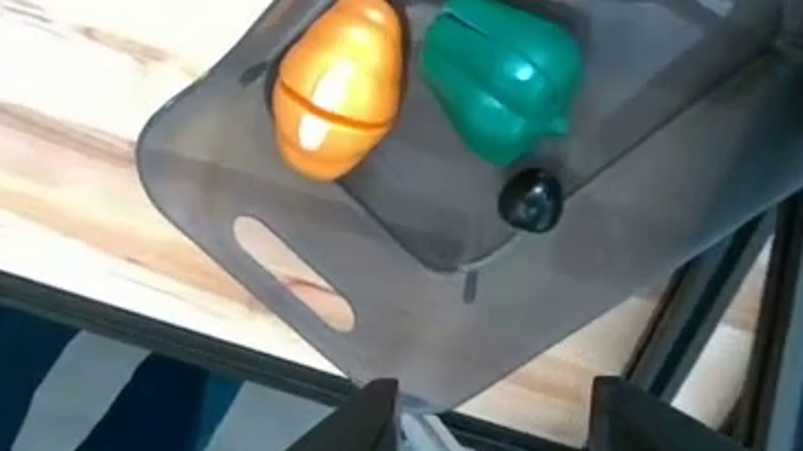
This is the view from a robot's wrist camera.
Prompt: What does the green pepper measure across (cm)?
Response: around 5.4 centimeters

